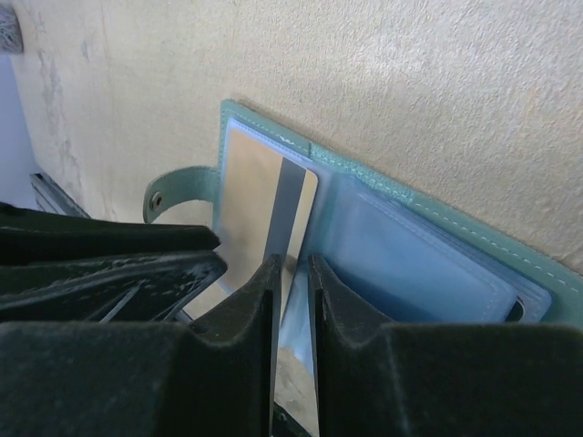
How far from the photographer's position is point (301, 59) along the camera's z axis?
133 millimetres

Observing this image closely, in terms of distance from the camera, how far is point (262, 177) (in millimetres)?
160

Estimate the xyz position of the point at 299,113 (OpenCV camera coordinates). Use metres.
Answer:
(0.001, -0.043, 0.140)

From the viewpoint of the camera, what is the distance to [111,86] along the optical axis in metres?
0.269

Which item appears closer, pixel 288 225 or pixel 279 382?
pixel 288 225

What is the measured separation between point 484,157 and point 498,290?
3.7cm

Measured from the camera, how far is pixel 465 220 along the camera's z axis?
10.3cm

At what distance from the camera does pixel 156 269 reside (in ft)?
0.462

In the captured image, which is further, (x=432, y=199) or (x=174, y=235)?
(x=174, y=235)

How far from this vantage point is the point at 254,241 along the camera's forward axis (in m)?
0.178

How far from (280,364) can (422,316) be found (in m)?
0.106

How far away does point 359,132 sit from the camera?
123 millimetres

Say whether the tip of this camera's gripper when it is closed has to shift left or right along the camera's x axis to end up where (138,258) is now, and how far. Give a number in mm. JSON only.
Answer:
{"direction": "left", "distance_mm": 61}

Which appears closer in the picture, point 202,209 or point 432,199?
point 432,199

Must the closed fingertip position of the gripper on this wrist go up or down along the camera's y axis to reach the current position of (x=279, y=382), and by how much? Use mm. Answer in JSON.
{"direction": "down", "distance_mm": 76}

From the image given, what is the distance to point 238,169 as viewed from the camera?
172mm

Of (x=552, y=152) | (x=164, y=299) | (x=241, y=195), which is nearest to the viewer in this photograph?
(x=552, y=152)

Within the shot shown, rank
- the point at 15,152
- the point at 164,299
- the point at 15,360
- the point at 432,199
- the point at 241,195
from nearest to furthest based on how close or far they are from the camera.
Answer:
the point at 15,360, the point at 432,199, the point at 164,299, the point at 241,195, the point at 15,152

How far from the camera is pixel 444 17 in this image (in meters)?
0.094

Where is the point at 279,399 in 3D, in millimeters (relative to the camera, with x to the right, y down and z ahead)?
(-11, 104, 210)

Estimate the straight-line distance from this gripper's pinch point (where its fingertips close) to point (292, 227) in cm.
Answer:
1.5

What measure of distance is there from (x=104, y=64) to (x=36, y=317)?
0.711 feet

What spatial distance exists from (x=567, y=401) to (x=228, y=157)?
0.163 meters

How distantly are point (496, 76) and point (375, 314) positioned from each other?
0.219 feet

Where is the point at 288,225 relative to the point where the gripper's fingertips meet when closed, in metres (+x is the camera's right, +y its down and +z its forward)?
(-0.003, -0.015, 0.007)

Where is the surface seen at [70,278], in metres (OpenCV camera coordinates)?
(-0.080, 0.019, 0.125)

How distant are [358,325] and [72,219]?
130mm
